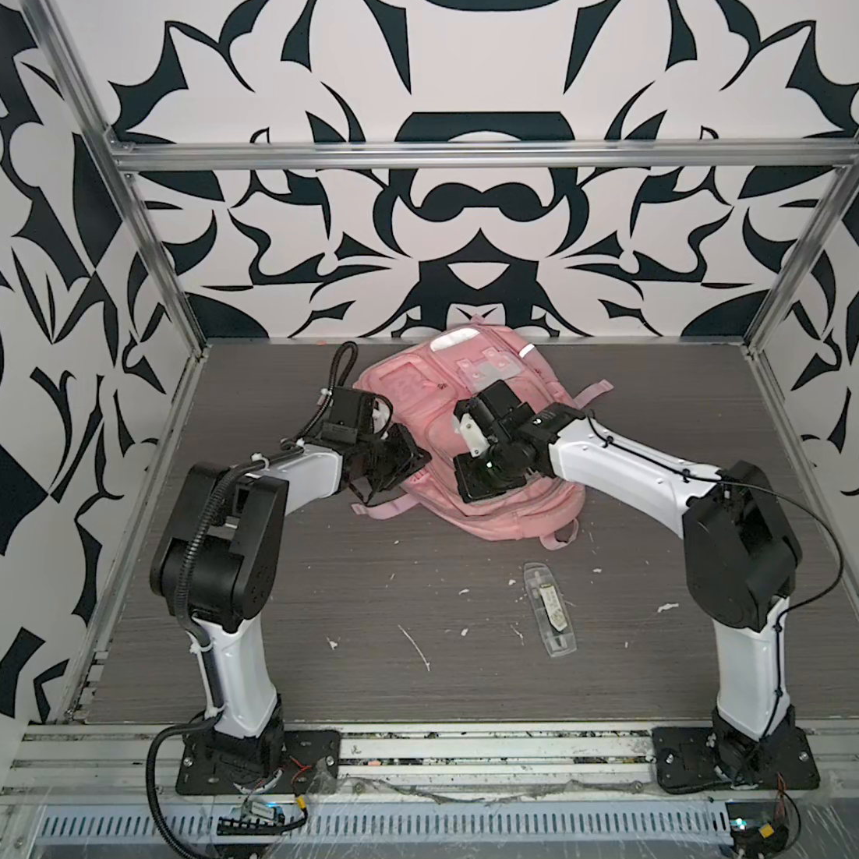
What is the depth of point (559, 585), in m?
0.901
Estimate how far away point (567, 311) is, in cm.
124.0
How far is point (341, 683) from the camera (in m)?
0.830
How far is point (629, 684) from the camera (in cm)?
82.5
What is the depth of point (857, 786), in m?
0.740
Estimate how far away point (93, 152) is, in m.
0.934
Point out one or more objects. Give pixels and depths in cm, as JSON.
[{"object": "clear plastic eraser case", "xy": [550, 608], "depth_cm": 86.9}, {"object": "aluminium frame rail front", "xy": [79, 763], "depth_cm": 76.7}, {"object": "left base black cable", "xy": [195, 724], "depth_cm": 62.5}]
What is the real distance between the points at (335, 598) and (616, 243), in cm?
80.3
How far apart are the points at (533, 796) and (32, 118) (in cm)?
111.1
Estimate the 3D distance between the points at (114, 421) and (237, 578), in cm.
63.5
